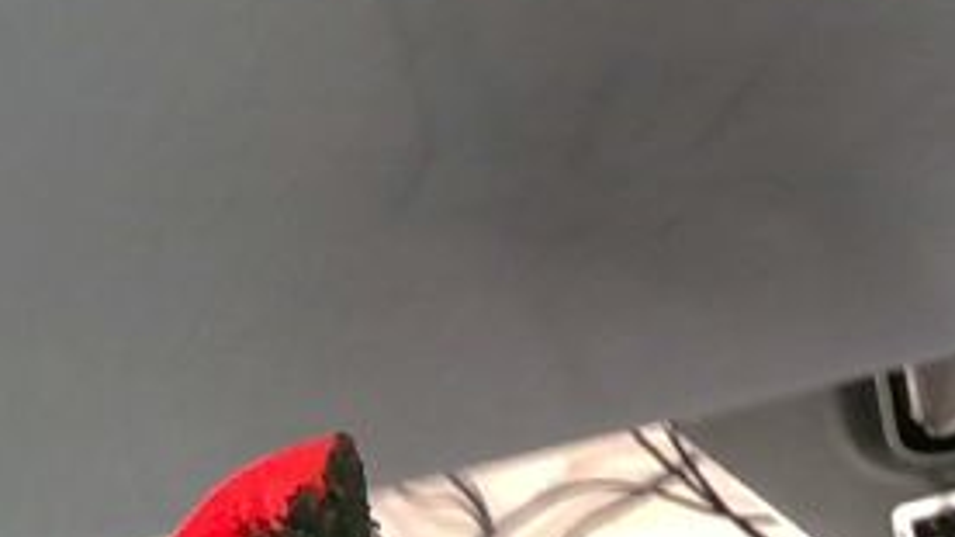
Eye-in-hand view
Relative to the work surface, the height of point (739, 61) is 0.0 centimetres.
